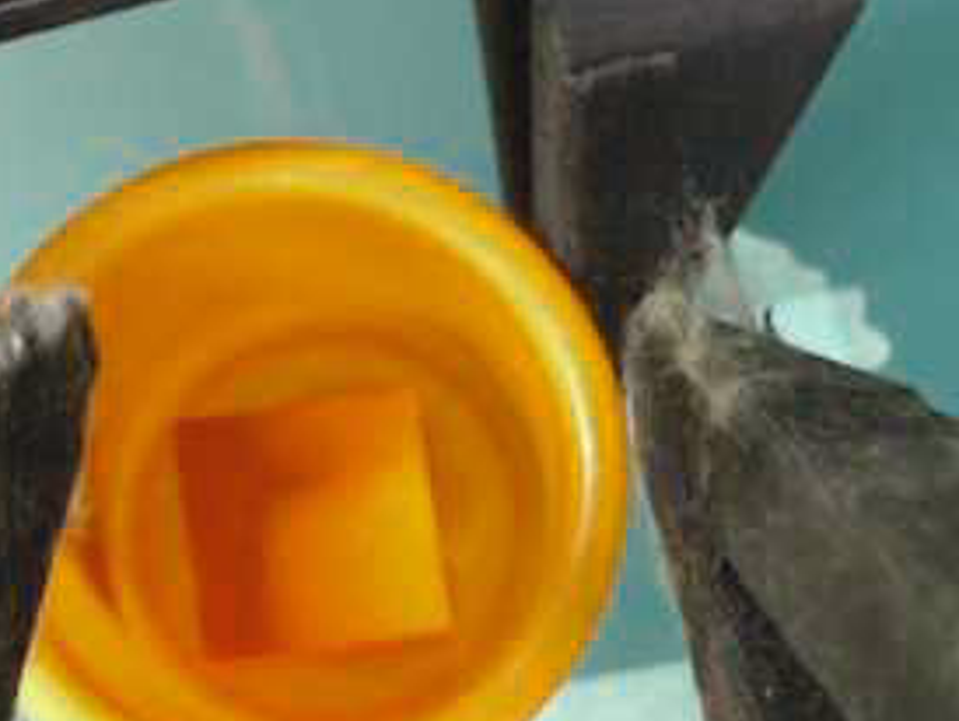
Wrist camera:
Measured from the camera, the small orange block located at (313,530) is 0.196 m away.
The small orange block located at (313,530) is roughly 0.021 m across.
